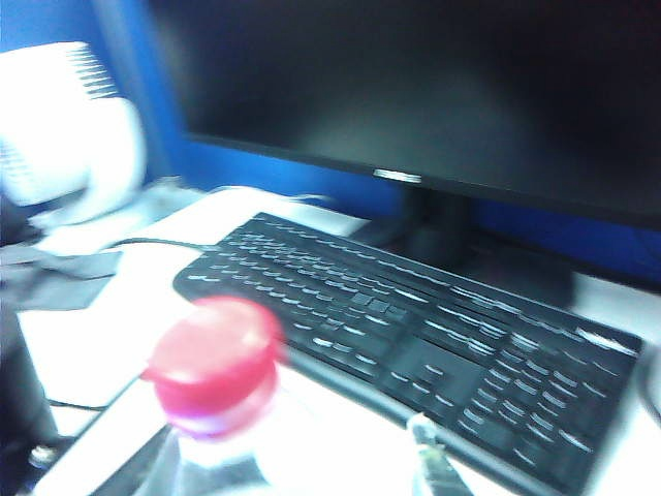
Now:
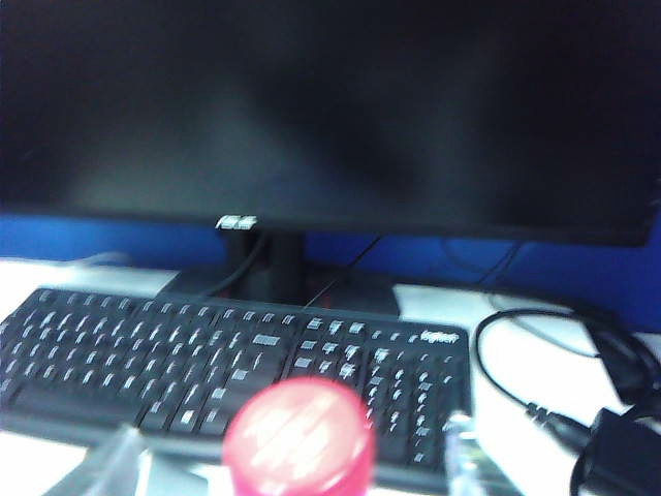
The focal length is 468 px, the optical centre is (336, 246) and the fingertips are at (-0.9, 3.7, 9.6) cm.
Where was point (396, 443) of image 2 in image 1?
[496, 431]
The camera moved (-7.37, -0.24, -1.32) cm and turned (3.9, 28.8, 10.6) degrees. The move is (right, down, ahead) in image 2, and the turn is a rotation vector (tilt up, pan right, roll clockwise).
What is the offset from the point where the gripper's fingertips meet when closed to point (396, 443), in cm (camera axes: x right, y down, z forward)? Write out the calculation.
Match in image 1: (496, 431)
Lens distortion: small
Without the rotation = (496, 431) rotated by (-3.9, -28.8, -10.6) degrees = (290, 447)
Parallax in x = 290 - 396 = -106 px
Pixels from centre = 290 - 336 = -46 px
Depth = (focal length × move right - pixels from centre × move ahead) / parallax = (468 × (-7.37) - (-46) × (-1.32)) / (-106) = (-3449.16 - 60.72) / (-106) = -3509.88 / (-106) = 33.1 cm
Right of the camera = (x - centre x) × depth / focal length = (396 - 336) × 33.1 / 468 = 4.2 cm
Down from the camera = (y - centre y) × depth / focal length = (443 - 246) × 33.1 / 468 = 13.9 cm
From the fingertips = (right, down, depth) - fingertips = (4.2, 13.9, 33.1) - (-0.9, 3.7, 9.6) = (5.1, 10.2, 23.5) cm
Between the fingers? no
